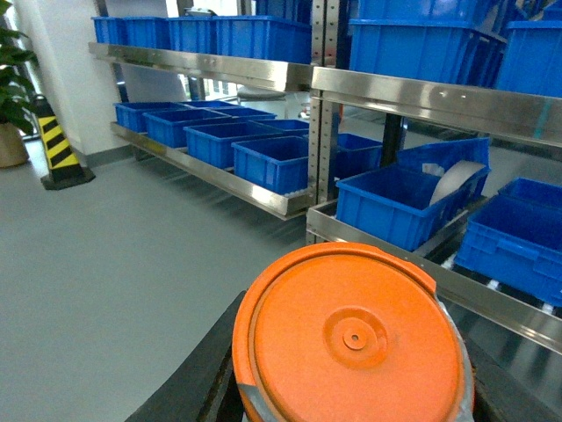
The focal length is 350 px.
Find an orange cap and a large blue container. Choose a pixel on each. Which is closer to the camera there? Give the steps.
Orange cap: at (344, 336), depth ≈ 6.7 cm
Large blue container: at (531, 68), depth ≈ 82.1 cm
Compare the depths: 6.7 < 82.1
Closer: orange cap
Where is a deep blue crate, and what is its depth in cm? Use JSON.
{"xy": [255, 37], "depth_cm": 138.4}
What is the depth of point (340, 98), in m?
1.17
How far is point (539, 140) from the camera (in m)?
0.82
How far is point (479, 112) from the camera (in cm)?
90.3
